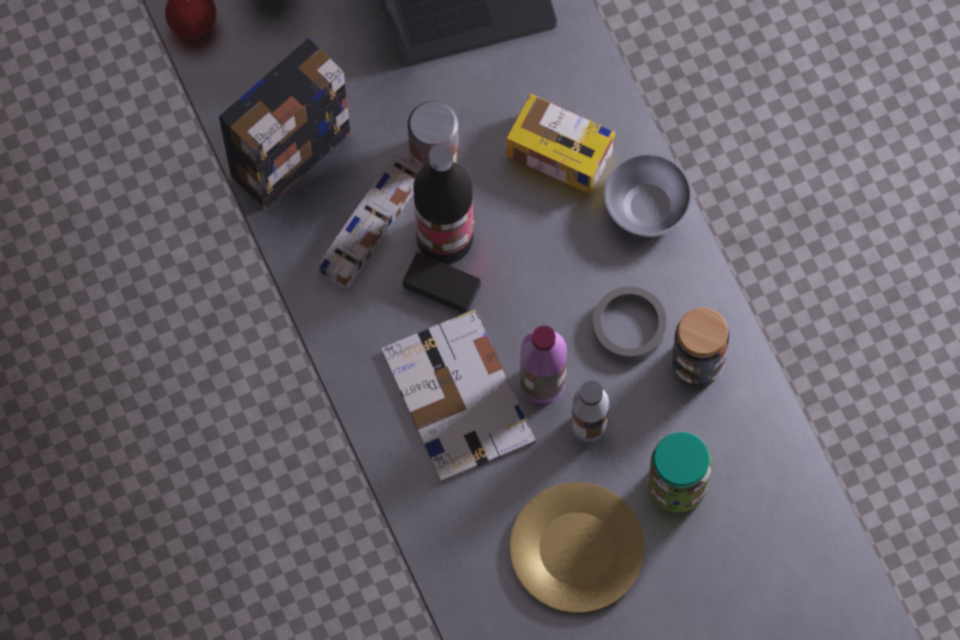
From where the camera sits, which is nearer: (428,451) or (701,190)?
(428,451)

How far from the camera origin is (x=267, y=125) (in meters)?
4.610

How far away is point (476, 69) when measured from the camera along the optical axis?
4.867m

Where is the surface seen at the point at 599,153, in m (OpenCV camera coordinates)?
(0.158, -0.220, 4.757)

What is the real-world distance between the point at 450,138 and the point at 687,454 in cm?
52.6

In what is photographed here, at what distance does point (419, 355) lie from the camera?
15.506ft

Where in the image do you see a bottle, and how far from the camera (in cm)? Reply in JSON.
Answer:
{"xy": [589, 411], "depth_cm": 458.9}

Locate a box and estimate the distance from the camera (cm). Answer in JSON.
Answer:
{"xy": [285, 123], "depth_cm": 461.4}

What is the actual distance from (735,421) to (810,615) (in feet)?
0.904

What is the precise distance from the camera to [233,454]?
5.590 meters

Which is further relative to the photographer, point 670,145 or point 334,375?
point 670,145

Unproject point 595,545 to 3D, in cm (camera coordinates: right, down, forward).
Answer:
(14.9, 29.1, 464.9)

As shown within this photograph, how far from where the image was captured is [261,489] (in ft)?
18.279

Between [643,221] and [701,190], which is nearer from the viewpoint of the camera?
[643,221]

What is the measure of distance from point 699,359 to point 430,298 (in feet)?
1.250

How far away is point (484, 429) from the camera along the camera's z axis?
469.3cm

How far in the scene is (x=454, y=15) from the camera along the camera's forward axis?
4878 mm

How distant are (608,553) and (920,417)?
1.098 meters

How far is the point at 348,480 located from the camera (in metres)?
5.575
